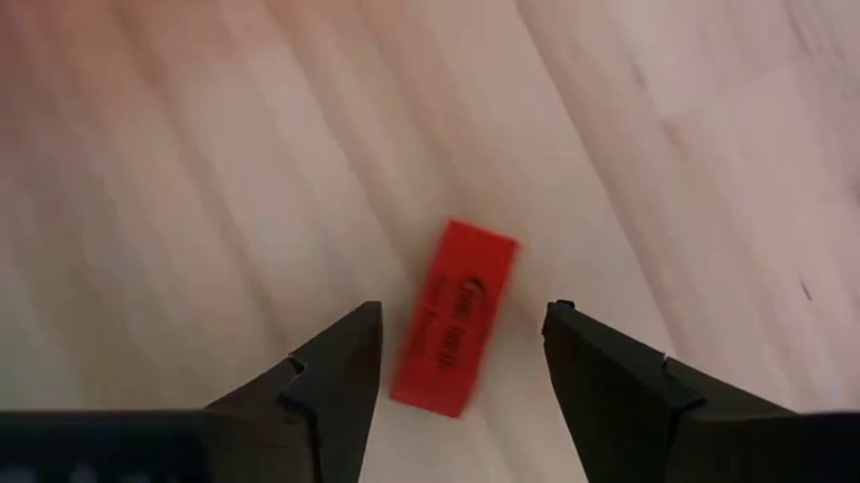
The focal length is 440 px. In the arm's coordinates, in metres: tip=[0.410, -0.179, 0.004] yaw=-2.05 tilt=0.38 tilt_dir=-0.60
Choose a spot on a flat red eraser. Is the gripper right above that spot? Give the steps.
Flat red eraser: at (457, 318)
Where the gripper would land: (471, 317)
Offset right in the image ≈ -0.004 m
Offset up in the image ≈ 0.000 m
Image right, in the arm's axes = (cos(yaw), sin(yaw)) = (cos(-2.05), sin(-2.05)) = (-0.461, -0.887)
Image up, in the arm's axes = (-sin(yaw), cos(yaw)) = (0.887, -0.461)
Move = offset right × image right + offset up × image up = -0.004 × (-0.461, -0.887) + 0.000 × (0.887, -0.461) = (0.002, 0.004) m
Target = tip + move = (0.410, -0.179) + (0.002, 0.004) = (0.412, -0.175) m
Length of the move = √(0.002² + 0.004²) = 0.004 m
Lined up (within 0.02 m)? 0.004 < 0.02, so yes
